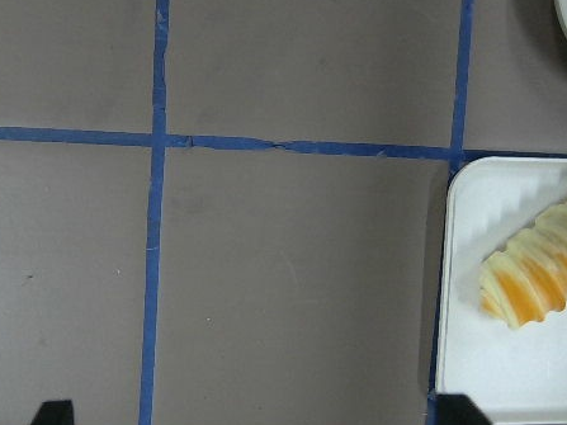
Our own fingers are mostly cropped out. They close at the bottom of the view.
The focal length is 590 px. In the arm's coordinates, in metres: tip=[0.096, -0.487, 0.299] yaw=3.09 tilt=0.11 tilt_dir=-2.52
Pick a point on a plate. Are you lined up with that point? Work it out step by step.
Plate: at (538, 373)
Where the gripper would land: (192, 260)
Error right in the image ≈ 0.286 m
Error up in the image ≈ -0.103 m
Image right, in the arm's axes = (cos(yaw), sin(yaw)) = (cos(3.09), sin(3.09)) = (-0.999, 0.052)
Image up, in the arm's axes = (-sin(yaw), cos(yaw)) = (-0.052, -0.999)
Move = error right × image right + error up × image up = 0.286 × (-0.999, 0.052) + (-0.103) × (-0.052, -0.999) = (-0.280, 0.118) m
Goal = tip + move = (0.096, -0.487) + (-0.280, 0.118) = (-0.184, -0.369) m
Distance to move = √((-0.280)² + 0.118²) = 0.304 m
Lined up (within 0.02 m)? 0.304 ≥ 0.02, so no
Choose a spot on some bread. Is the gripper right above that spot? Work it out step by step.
Bread: at (552, 260)
Where the gripper would land: (192, 260)
Error right in the image ≈ 0.265 m
Error up in the image ≈ -0.002 m
Image right, in the arm's axes = (cos(yaw), sin(yaw)) = (cos(3.09), sin(3.09)) = (-0.999, 0.052)
Image up, in the arm's axes = (-sin(yaw), cos(yaw)) = (-0.052, -0.999)
Move = error right × image right + error up × image up = 0.265 × (-0.999, 0.052) + (-0.002) × (-0.052, -0.999) = (-0.265, 0.016) m
Goal = tip + move = (0.096, -0.487) + (-0.265, 0.016) = (-0.169, -0.471) m
Distance to move = √((-0.265)² + 0.016²) = 0.265 m
Lined up (within 0.02 m)? 0.265 ≥ 0.02, so no
